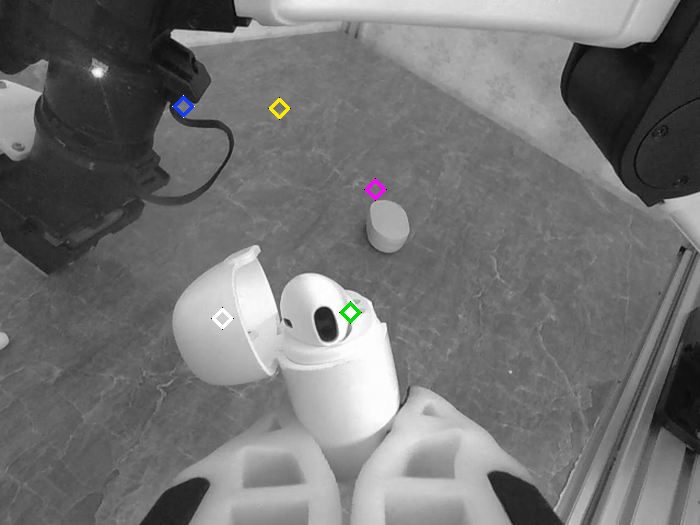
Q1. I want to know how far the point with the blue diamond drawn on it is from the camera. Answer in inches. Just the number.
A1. 20.9

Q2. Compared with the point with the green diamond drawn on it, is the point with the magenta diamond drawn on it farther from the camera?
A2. Yes

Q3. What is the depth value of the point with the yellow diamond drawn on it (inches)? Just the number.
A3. 23.0

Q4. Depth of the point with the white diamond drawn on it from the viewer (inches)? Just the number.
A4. 2.7

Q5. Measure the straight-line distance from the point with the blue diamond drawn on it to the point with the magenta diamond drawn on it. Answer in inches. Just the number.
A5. 10.3

